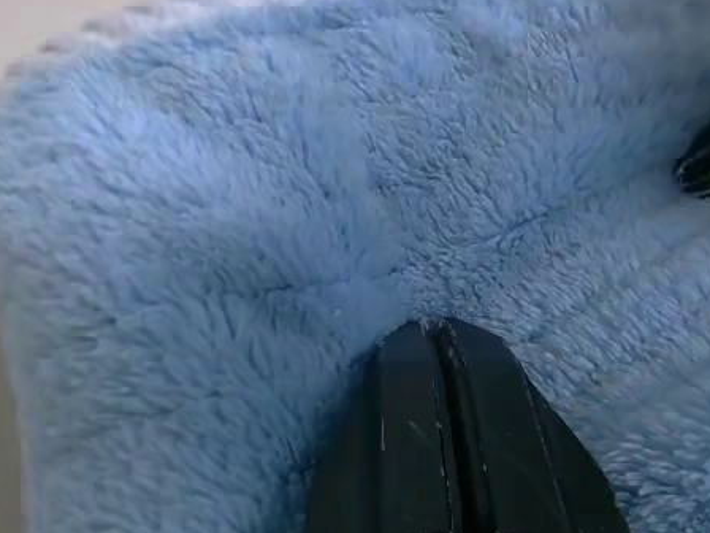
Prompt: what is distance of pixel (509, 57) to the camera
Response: 11.0 cm

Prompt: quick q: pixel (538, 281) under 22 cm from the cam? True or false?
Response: true

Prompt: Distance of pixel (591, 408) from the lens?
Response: 8.3 cm

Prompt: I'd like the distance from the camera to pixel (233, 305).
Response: 8.5 cm

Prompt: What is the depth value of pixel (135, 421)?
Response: 7.3 cm

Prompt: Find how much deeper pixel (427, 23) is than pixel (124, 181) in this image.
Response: 2.2 cm

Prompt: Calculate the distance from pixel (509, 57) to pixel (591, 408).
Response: 6.2 cm

